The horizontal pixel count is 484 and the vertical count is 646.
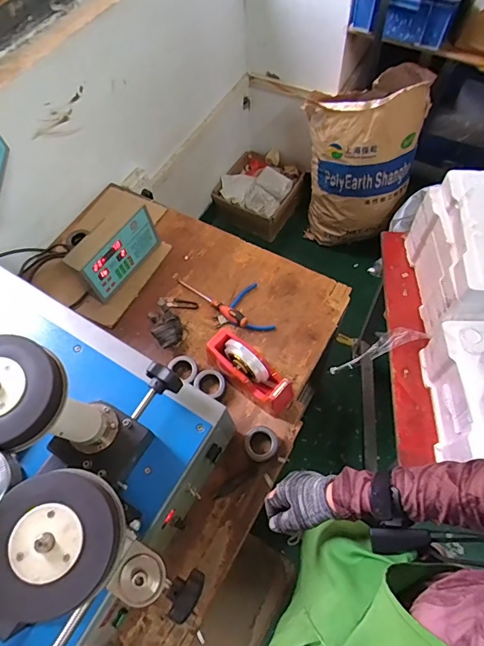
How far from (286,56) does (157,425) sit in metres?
1.37

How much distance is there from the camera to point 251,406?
89.1cm

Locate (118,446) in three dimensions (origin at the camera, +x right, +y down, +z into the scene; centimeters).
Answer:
(-18.5, 18.5, 62.1)

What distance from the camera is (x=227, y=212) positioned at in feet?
5.85

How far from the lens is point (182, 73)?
1287 mm

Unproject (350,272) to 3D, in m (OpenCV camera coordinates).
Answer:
(0.477, -0.224, 1.798)

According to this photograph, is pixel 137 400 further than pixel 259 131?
No

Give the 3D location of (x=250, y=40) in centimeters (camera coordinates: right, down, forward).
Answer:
(2.8, -100.3, 143.9)

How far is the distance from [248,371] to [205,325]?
0.19 m

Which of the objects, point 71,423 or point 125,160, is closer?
point 71,423

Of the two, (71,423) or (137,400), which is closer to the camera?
(71,423)

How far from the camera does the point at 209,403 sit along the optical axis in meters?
0.71

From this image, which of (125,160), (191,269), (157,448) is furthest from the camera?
(125,160)

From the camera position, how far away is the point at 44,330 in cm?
74.1

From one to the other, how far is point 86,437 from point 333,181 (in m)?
1.30

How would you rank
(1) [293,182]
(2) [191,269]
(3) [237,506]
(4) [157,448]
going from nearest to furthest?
1. (4) [157,448]
2. (3) [237,506]
3. (2) [191,269]
4. (1) [293,182]

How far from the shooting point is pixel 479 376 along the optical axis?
70.5 cm

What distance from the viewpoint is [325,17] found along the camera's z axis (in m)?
1.26

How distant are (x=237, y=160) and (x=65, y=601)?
1747 millimetres

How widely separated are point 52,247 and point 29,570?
83.3cm

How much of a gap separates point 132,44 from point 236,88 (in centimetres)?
56.9

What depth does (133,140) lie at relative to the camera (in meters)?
1.24

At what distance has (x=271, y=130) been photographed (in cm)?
171.5
